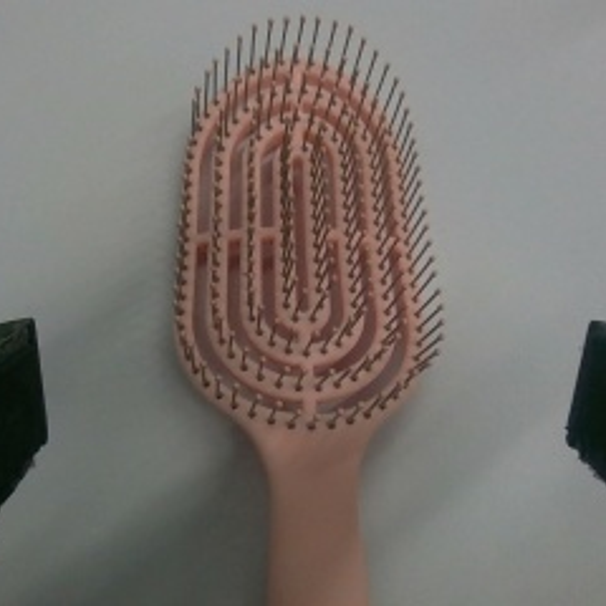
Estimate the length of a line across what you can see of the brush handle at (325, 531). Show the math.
Actual span ≈ 2.1 cm
Edges: (271, 531), (359, 531)
Apparent span = 359 - 271 = 88 px
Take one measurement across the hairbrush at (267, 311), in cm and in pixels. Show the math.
Actual span ≈ 8.1 cm
Edges: (175, 311), (440, 311)
Apparent span = 440 - 175 = 265 px
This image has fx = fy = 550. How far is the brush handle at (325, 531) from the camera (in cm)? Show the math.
Depth = focal length * actual span / apparent span = 550 * 2.1 / 88 = 13.1 cm
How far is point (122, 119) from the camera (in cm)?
19.3
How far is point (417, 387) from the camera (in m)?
0.161
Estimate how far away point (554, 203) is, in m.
0.187
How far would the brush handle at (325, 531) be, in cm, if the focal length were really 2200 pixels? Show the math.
Depth = focal length * actual span / apparent span = 2200 * 2.1 / 88 = 52.5 cm
